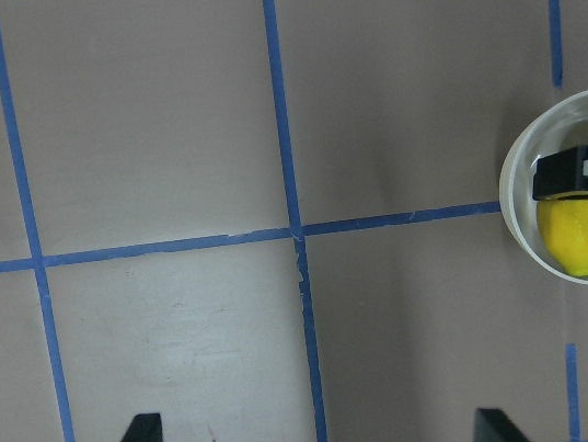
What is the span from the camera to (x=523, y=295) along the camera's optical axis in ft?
1.55

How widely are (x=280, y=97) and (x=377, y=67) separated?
87 mm

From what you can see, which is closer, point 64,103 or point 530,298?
point 64,103

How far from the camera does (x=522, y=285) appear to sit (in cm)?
47.1

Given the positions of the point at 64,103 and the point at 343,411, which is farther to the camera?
the point at 343,411

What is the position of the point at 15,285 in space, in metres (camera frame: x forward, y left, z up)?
(0.455, 0.255, -0.059)

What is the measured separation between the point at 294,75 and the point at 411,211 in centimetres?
15.8

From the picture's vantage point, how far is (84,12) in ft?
1.43

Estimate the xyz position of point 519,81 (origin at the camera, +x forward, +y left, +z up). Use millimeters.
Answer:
(454, -196, 121)

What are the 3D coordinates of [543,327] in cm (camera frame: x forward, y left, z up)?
(47.6, -23.1, -9.9)

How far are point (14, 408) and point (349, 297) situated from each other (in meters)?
0.33

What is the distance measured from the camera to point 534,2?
1.469ft

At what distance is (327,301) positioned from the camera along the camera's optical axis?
46.6 cm

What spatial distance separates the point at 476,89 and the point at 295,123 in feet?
0.53

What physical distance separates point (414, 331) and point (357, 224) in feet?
0.37

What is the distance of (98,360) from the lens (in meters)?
0.46

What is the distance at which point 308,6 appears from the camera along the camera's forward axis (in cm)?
44.1

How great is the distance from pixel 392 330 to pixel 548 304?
5.70 inches

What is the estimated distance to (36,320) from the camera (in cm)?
45.9

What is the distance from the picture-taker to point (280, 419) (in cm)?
47.5
